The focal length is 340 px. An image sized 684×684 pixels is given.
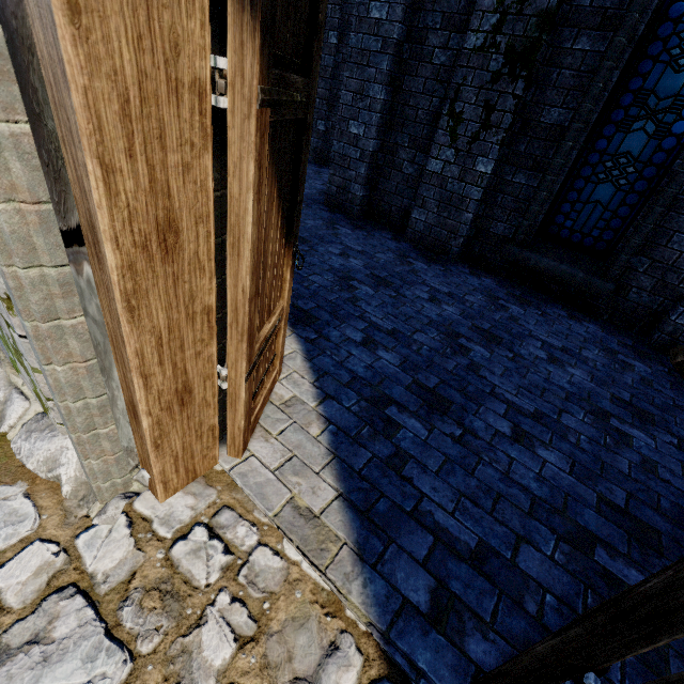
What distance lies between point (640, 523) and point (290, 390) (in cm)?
254

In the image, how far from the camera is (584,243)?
16.8 feet

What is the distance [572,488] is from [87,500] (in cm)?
297

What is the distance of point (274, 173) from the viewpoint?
1.46m

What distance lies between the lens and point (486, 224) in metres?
5.43

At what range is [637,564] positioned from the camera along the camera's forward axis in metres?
2.03

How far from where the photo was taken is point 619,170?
4.59 m

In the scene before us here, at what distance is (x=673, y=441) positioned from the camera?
302 centimetres

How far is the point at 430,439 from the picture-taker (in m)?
2.49

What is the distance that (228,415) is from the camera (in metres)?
1.84

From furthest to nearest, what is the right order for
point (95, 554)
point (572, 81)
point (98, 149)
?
point (572, 81), point (95, 554), point (98, 149)

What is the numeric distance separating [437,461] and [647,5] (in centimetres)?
525

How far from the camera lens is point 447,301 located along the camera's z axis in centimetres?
440

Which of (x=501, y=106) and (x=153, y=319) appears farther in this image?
(x=501, y=106)

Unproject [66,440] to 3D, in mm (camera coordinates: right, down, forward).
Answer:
(-1453, 522, 1806)

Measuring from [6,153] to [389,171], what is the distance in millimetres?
6095

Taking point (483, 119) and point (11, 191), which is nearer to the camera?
point (11, 191)

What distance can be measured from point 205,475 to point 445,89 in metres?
5.99

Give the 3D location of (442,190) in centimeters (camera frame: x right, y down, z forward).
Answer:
(159, -238, 538)

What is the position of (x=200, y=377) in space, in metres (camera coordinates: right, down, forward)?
(-0.64, 0.16, 1.55)

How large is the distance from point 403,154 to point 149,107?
579 centimetres

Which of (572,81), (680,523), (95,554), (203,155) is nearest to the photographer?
(203,155)

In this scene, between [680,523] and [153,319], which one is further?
[680,523]
